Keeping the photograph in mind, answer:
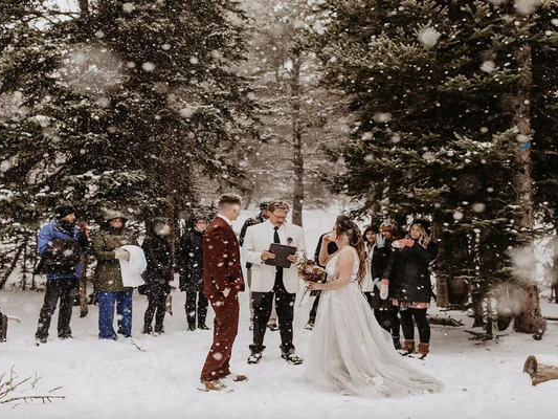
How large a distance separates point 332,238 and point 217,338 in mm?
1890

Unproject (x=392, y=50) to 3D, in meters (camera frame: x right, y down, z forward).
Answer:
(1.81, -2.53, 7.51)

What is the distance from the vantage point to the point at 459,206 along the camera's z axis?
298 inches

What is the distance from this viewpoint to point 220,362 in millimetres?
5558

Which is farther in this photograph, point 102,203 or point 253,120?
point 253,120

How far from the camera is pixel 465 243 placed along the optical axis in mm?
8293

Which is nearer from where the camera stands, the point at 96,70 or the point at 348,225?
the point at 348,225

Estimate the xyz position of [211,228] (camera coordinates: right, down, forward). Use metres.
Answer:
(-0.79, 0.23, 5.62)

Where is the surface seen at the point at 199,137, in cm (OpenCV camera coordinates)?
(-229, -207, 1368)

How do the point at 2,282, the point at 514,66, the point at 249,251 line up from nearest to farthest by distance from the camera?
the point at 249,251
the point at 514,66
the point at 2,282

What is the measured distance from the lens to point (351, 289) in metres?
5.95

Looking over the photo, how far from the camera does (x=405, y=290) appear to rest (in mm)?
7264

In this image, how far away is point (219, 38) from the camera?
1262 centimetres

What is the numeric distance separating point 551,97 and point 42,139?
10172 millimetres

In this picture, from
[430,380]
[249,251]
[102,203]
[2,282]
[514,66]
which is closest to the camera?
[430,380]

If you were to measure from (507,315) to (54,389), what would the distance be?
24.4 feet

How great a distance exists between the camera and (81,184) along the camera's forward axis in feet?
33.3

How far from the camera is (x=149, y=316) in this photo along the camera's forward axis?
8972 millimetres

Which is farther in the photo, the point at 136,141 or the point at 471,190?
the point at 136,141

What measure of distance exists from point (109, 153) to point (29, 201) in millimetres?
2190

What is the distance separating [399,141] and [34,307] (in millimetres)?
9652

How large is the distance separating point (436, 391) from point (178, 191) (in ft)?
29.2

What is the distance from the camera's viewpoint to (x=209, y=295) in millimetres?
5632
